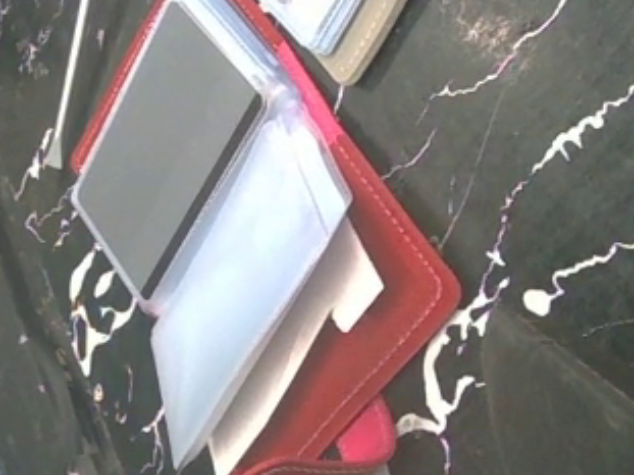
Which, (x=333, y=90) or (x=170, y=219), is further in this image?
(x=170, y=219)

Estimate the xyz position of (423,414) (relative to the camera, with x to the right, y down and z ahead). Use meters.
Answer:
(0.026, 0.045, 0.229)

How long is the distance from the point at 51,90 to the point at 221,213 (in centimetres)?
15.5

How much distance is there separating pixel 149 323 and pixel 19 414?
12.1cm

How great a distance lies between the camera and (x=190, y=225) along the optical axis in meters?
0.277

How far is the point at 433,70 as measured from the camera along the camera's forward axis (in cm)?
22.8

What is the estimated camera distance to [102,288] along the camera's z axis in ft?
1.121

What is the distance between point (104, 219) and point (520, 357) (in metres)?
0.203

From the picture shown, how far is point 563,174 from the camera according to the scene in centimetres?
20.1

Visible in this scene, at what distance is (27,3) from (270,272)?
23.9 cm

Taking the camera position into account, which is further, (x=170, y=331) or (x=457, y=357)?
(x=170, y=331)

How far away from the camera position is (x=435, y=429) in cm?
22.6

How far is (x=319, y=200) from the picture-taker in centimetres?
21.6

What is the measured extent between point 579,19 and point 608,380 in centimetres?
11.6

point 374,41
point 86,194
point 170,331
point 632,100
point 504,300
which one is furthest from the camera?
point 86,194

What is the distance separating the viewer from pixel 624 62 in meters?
0.192

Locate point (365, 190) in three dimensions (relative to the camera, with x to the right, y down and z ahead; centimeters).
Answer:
(1.2, -1.3, 23.4)

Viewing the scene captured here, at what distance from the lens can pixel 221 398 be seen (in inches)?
9.26

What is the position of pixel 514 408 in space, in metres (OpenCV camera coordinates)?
(0.029, 0.026, 0.137)

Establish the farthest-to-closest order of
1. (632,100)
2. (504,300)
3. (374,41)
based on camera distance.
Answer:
(374,41) → (504,300) → (632,100)

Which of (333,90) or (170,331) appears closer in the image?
(333,90)

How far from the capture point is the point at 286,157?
0.764 ft

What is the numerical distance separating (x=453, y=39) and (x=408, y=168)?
35mm
